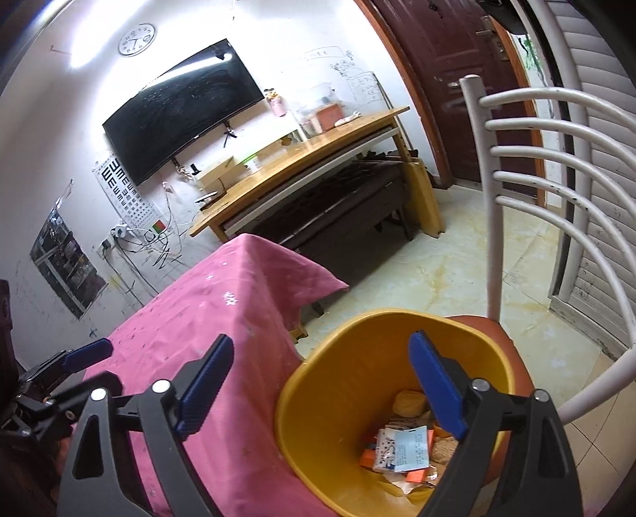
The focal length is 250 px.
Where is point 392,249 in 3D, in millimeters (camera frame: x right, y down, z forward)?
(442, -129, 1417)

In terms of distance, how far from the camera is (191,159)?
1272mm

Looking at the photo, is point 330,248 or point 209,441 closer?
point 209,441

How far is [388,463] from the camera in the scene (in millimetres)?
273

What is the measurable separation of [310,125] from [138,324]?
1.476 m

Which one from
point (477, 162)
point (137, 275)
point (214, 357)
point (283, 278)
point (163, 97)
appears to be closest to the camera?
point (214, 357)

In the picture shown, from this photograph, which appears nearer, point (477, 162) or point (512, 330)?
point (512, 330)

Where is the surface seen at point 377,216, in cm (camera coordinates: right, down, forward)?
(29.6, -27.3, 117.8)

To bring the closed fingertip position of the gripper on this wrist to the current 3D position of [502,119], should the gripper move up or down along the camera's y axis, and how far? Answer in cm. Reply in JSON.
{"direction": "up", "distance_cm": 22.1}

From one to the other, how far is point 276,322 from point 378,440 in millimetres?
250

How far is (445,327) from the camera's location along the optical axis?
0.752 ft

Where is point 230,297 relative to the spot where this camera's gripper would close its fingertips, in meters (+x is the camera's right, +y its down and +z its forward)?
(-0.097, -0.008, 0.124)

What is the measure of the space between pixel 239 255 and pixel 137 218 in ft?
4.823

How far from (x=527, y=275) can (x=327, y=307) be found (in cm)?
105.0

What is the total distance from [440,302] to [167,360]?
104.4 centimetres

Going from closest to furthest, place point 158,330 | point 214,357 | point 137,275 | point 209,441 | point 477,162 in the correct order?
point 214,357
point 209,441
point 158,330
point 477,162
point 137,275

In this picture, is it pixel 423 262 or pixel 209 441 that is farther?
pixel 423 262

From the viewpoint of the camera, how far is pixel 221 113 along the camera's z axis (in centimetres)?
116.7

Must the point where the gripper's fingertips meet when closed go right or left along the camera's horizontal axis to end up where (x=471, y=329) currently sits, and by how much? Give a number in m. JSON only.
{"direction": "right", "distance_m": 0.151}

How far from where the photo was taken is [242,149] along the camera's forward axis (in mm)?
1336

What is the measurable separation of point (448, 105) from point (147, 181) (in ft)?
6.642

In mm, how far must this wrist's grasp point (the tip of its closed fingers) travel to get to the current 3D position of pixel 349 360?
194

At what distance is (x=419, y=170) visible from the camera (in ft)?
3.583

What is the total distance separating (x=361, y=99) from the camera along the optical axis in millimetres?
1481

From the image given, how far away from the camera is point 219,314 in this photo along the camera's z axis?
0.237 metres

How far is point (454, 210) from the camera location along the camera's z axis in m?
1.403

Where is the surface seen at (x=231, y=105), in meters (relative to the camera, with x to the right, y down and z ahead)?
(-0.532, -1.009, 1.169)
